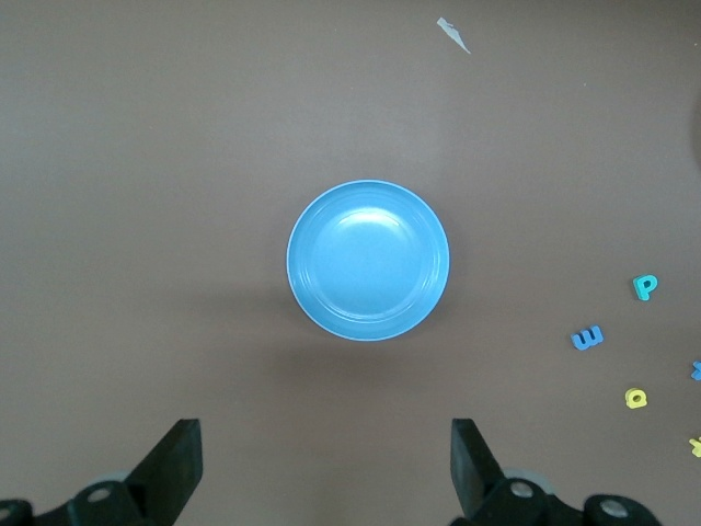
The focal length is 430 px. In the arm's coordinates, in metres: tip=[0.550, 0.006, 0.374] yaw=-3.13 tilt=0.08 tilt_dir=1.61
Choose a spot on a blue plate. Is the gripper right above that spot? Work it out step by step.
Blue plate: at (368, 258)
Going straight down, the gripper lands at: (345, 268)
Gap right in the image ≈ 0.029 m
Gap up in the image ≈ 0.013 m
Image right, in the arm's axes = (cos(yaw), sin(yaw)) = (cos(-3.13), sin(-3.13)) = (-1.000, -0.012)
Image up, in the arm's axes = (-sin(yaw), cos(yaw)) = (0.012, -1.000)
Move = gap right * image right + gap up * image up = 0.029 * (-1.000, -0.012) + 0.013 * (0.012, -1.000) = (-0.029, -0.013) m
New position = tip + move = (0.550, 0.006) + (-0.029, -0.013) = (0.521, -0.007) m
Distance to move = sqrt((-0.029)^2 + (-0.013)^2) = 0.032 m
Lined up (within 0.02 m)? 0.032 >= 0.02, so no
